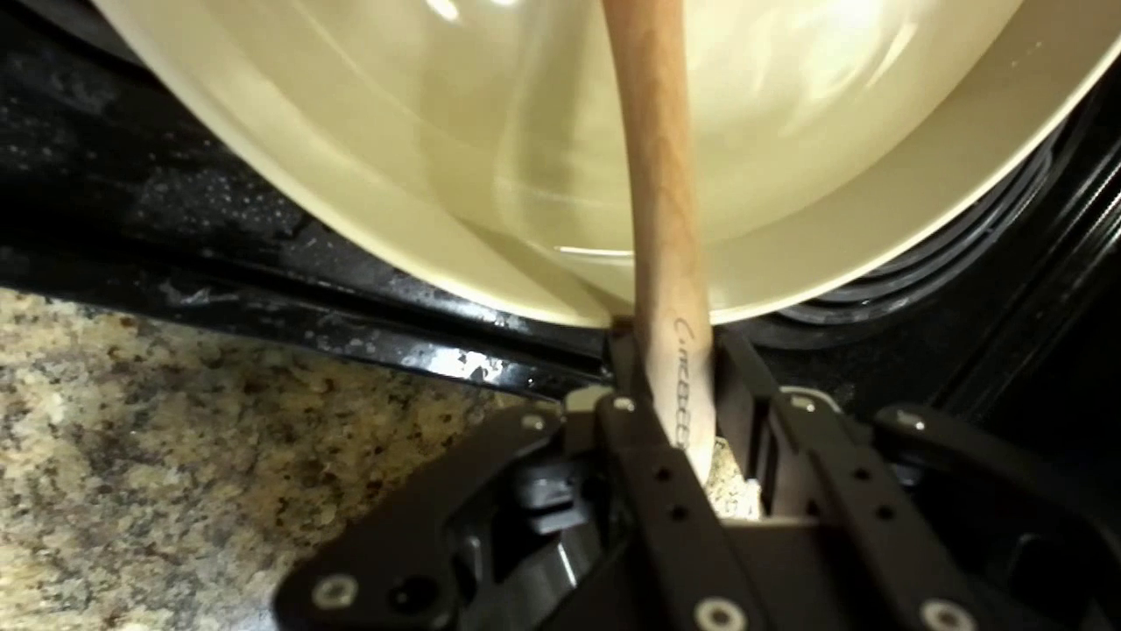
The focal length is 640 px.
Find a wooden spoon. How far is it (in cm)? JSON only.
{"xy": [663, 180], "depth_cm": 14.8}
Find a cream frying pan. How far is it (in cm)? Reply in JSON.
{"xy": [418, 110], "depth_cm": 16.3}
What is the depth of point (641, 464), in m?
0.100
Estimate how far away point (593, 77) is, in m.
0.181
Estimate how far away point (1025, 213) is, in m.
0.313
